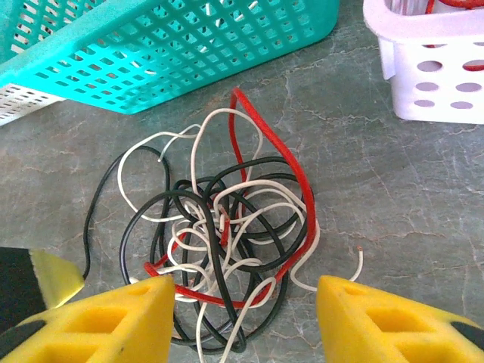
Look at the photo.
(1) A person stands in front of the camera, facing it. Which of their hands, right or left, is farther from the teal basket near (130, 56)?
Options: right | left
Solution: left
(2) To put the teal basket near (130, 56) dead centre, is aiming the camera a bit more to the right the correct fix?
Options: no | yes
Solution: no
